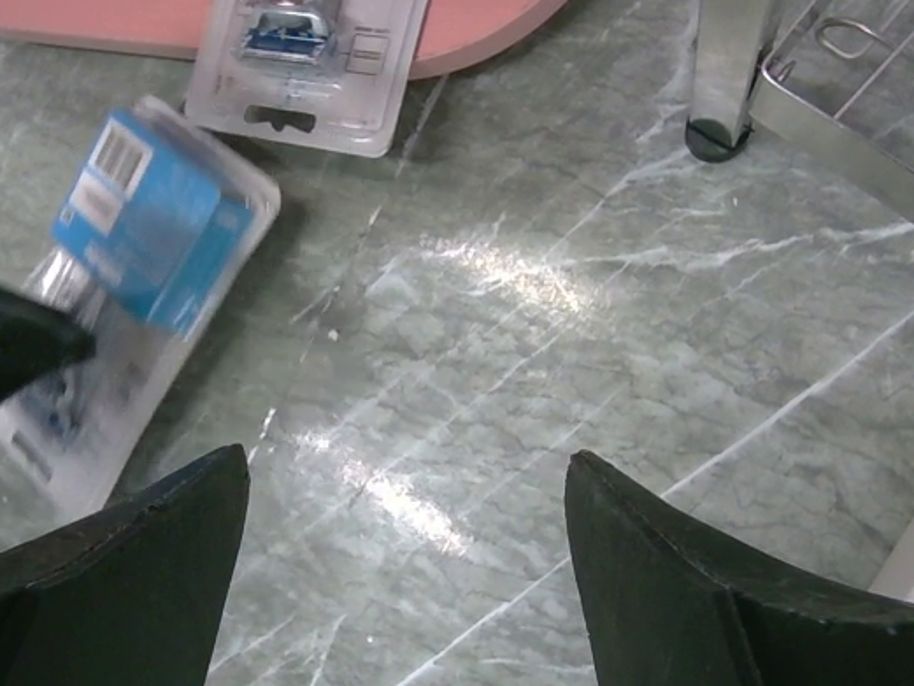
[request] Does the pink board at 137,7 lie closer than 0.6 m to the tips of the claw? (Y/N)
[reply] Y
